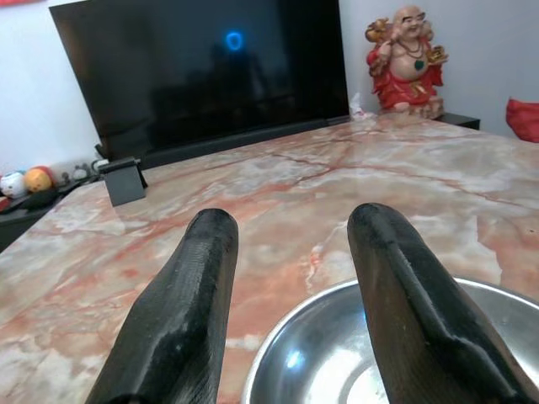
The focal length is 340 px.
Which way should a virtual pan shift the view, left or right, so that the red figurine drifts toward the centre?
Right
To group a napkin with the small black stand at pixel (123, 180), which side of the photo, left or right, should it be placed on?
Left
